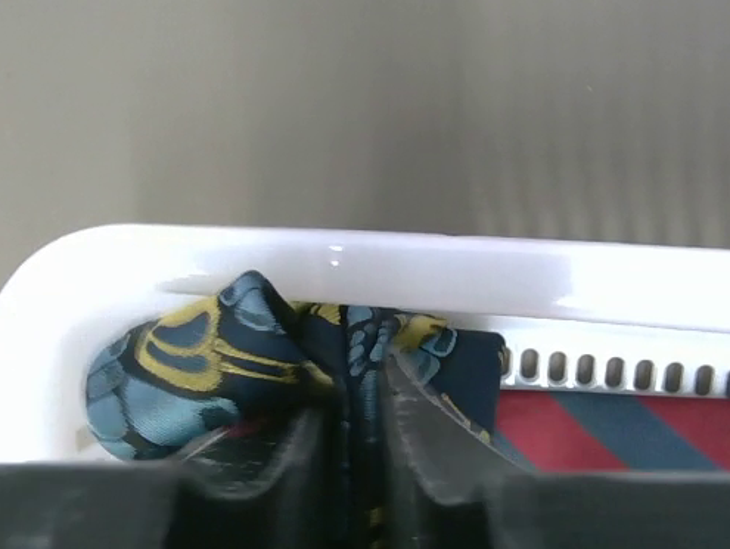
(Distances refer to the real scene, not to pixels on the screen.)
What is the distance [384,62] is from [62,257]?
0.422 ft

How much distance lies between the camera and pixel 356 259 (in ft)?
0.342

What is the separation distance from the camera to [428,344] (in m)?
0.137

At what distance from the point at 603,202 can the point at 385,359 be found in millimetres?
112

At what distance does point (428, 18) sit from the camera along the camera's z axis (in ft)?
0.639

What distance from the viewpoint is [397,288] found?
0.104m

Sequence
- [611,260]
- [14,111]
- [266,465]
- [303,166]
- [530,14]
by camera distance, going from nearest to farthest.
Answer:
[266,465] → [611,260] → [530,14] → [303,166] → [14,111]

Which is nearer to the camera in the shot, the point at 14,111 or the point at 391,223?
the point at 391,223

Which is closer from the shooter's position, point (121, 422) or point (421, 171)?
point (121, 422)

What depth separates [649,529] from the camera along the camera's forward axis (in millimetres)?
33

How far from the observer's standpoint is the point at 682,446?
18.0cm

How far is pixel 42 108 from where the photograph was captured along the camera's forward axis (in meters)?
0.230

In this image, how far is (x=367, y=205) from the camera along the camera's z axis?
210 millimetres

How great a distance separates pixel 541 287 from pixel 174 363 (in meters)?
0.068

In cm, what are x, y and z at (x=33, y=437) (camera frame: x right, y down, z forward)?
(-7.3, 3.6, 12.7)

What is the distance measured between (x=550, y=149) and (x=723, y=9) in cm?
6.5

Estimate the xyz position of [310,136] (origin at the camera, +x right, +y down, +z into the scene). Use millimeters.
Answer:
(-20, -50, 210)

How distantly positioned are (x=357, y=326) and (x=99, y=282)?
0.173 feet

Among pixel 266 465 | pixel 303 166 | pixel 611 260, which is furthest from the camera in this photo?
pixel 303 166

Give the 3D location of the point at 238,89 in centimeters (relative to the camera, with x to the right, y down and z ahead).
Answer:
(-4.7, -6.8, 21.3)

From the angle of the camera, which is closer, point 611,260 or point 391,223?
point 611,260

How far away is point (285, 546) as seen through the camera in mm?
58
